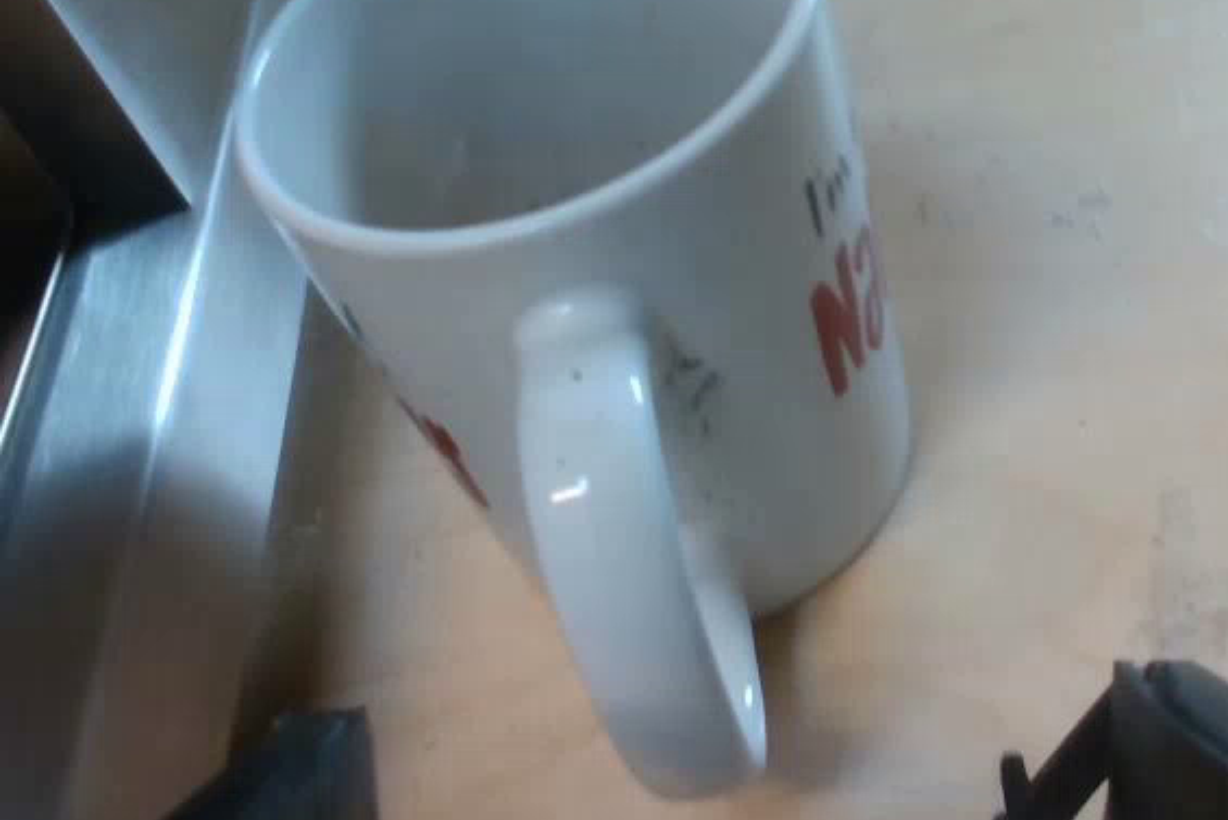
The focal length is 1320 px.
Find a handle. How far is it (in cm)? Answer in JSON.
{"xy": [631, 564], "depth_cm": 14.7}
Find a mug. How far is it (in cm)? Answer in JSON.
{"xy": [650, 259], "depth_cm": 16.0}
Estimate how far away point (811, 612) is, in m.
0.223
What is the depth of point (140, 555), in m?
0.199
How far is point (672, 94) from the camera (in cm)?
21.5
